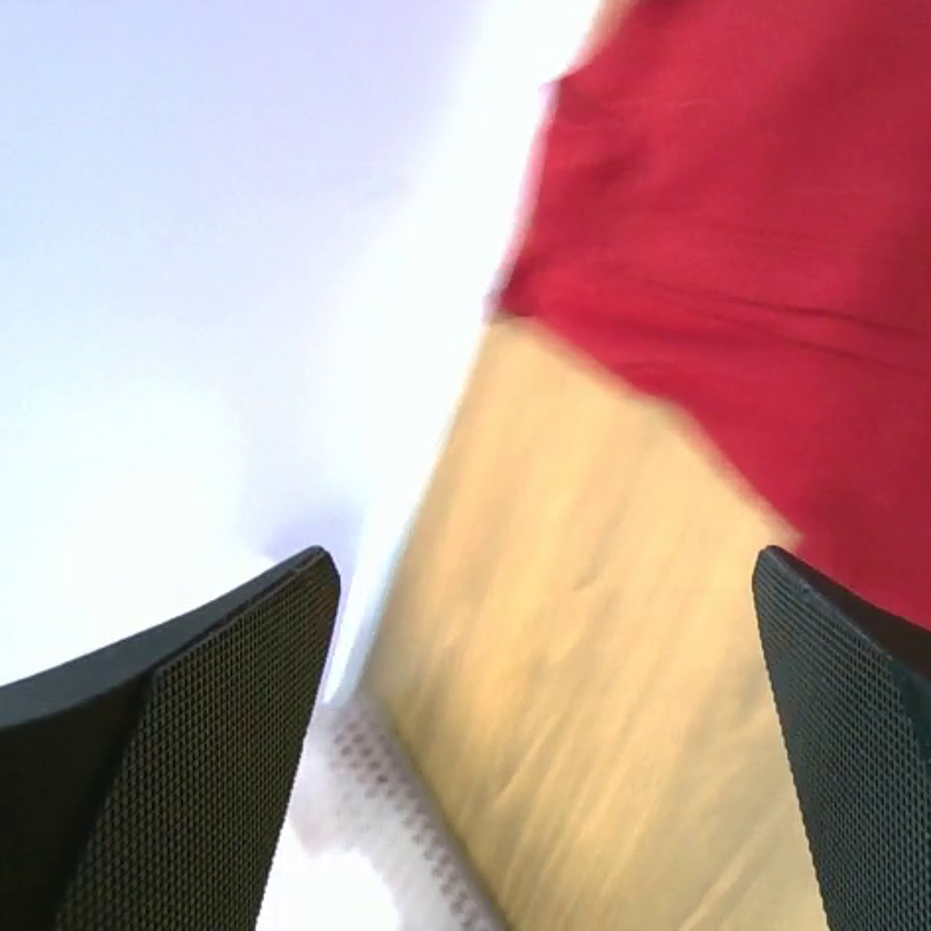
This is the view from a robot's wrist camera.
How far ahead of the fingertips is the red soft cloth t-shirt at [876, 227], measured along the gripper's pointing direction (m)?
0.12 metres.
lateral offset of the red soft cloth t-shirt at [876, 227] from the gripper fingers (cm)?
Right by 10 centimetres.
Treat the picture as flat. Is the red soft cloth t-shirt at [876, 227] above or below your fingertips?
Above.
